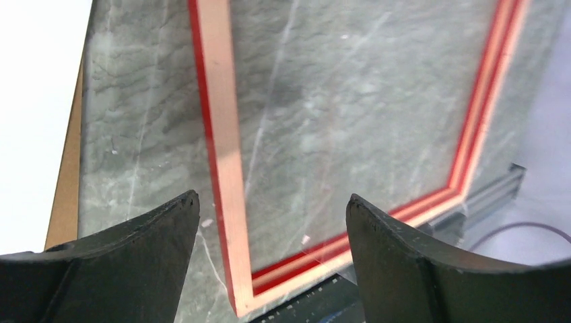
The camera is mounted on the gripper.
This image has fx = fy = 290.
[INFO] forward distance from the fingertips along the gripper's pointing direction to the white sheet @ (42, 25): 4.4 centimeters
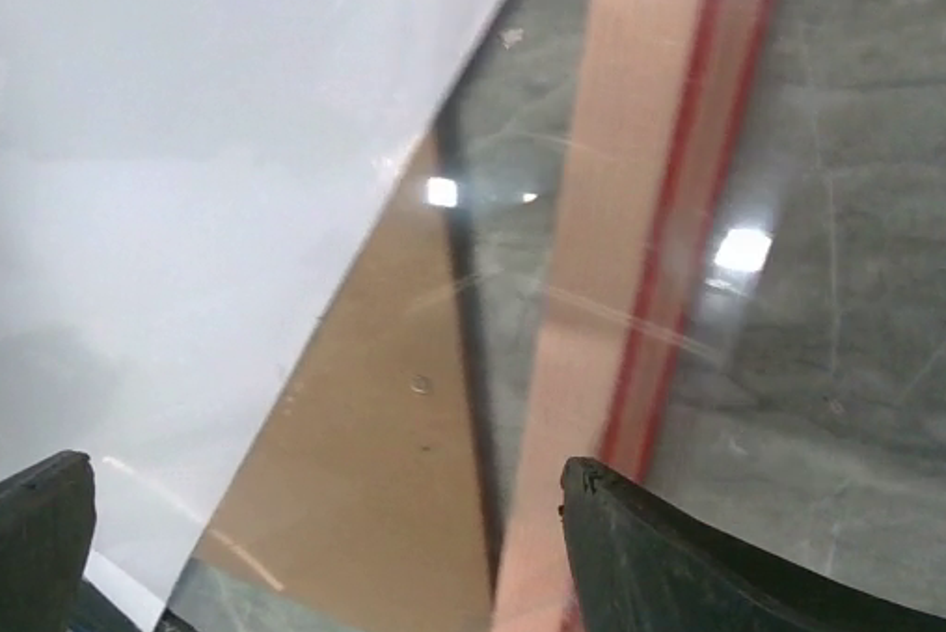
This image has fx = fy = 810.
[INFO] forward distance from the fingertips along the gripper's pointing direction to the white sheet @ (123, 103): 11.5 centimeters
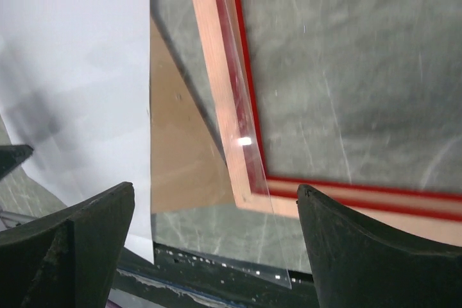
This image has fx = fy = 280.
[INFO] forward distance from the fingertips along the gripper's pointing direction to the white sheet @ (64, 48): 17.1 centimeters
